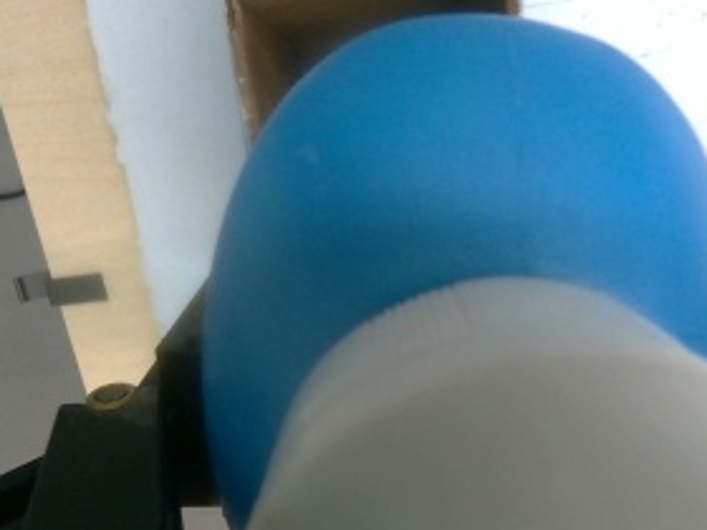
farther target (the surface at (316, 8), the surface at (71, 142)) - The surface at (71, 142).
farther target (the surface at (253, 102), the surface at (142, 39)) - The surface at (142, 39).
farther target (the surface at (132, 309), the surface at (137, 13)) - The surface at (132, 309).
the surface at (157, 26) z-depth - 35.6 centimetres.
